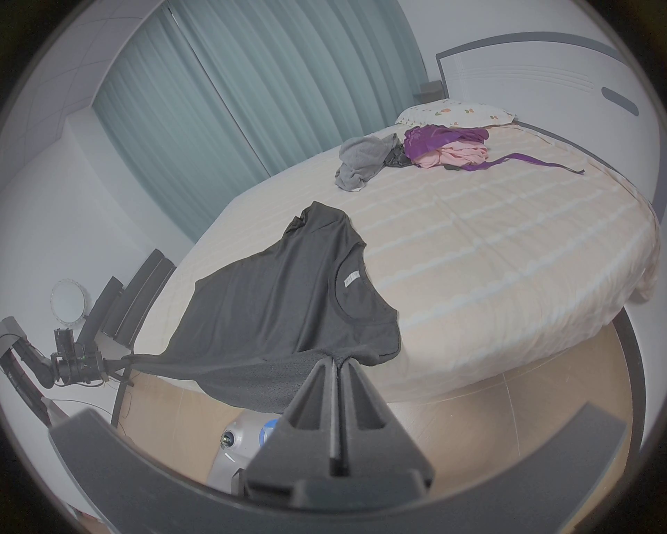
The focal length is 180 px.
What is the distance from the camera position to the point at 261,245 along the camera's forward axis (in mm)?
534

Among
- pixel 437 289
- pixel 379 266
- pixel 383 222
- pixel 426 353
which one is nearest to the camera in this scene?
pixel 426 353

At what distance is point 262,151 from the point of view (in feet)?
4.827

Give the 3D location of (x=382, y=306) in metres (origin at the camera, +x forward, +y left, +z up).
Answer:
(0.247, -0.070, -0.056)

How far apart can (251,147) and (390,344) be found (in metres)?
1.945

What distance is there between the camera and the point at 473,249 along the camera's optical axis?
0.790ft

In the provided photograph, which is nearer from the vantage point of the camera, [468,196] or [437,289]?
[437,289]

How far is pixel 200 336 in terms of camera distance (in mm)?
364

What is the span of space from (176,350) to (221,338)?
0.198 meters

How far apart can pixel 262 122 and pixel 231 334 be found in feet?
5.804

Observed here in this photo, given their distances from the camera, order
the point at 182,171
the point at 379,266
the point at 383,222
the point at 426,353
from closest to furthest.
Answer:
the point at 426,353
the point at 379,266
the point at 383,222
the point at 182,171

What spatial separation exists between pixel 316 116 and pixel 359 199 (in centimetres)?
138.0

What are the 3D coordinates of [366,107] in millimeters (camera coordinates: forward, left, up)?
(1217, -287, 1370)

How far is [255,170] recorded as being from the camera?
1606 mm

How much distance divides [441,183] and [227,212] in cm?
132.6

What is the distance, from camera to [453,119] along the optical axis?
21.62 inches

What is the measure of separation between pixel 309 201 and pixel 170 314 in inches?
26.70

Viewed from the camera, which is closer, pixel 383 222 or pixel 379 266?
pixel 379 266

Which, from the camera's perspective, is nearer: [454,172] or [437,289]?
[437,289]

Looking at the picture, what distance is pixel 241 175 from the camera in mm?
1633

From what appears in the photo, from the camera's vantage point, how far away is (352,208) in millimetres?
463

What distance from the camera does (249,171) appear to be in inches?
63.29

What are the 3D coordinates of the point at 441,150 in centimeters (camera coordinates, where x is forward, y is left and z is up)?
(41.5, -31.5, 33.7)
